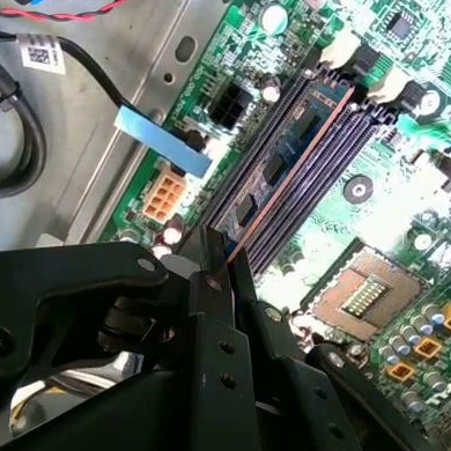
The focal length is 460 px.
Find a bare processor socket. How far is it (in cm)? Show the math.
Pixel: (362, 296)
Endpoints: (339, 327), (396, 264)
Span in the image = √((396 − 339)² + (327 − 264)²) = 85 px
Actual span ≈ 3.9 cm
Depth = focal length × actual span ÷ span in the image = 460 × 3.9 ÷ 85 = 21.1 cm
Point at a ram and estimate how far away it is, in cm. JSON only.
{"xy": [290, 145], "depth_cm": 16.9}
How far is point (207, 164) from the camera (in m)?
0.156
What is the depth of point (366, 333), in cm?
22.1
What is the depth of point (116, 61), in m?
0.171
